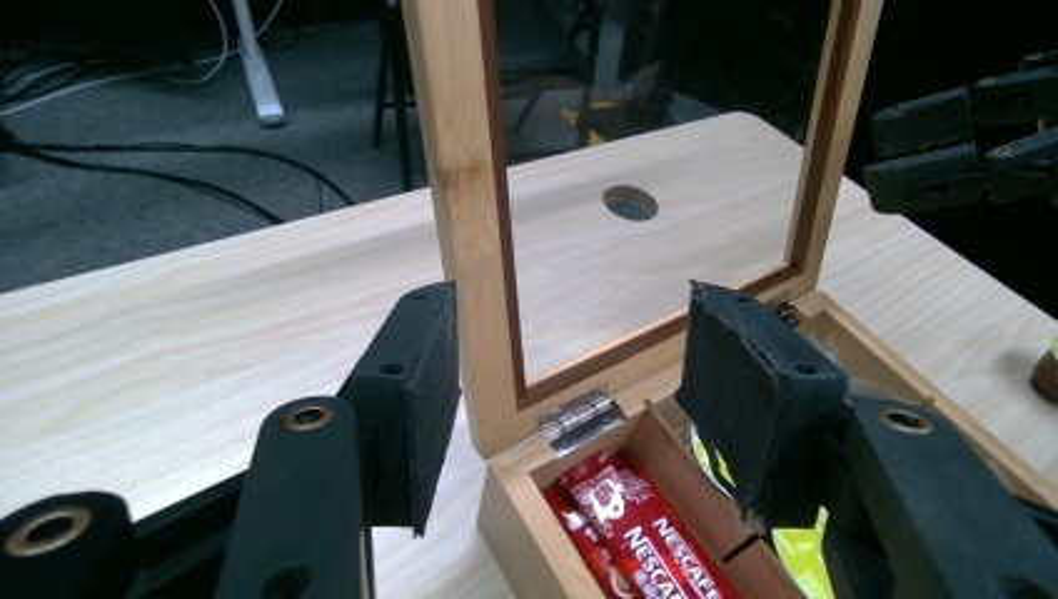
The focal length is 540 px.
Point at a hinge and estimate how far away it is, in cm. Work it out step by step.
Location: (585, 418)
Edges: (571, 403), (590, 441)
Size in the image = sqrt((590 - 571)^2 + (441 - 403)^2) = 42 px
Real size: about 1.9 cm
Depth = focal length * real size / size in the image = 540 * 1.9 / 42 = 24.4 cm
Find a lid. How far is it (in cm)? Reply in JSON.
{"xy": [582, 233], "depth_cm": 21.7}
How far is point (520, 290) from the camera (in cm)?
21.0
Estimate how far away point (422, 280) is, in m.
0.386
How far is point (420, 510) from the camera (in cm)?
8.0
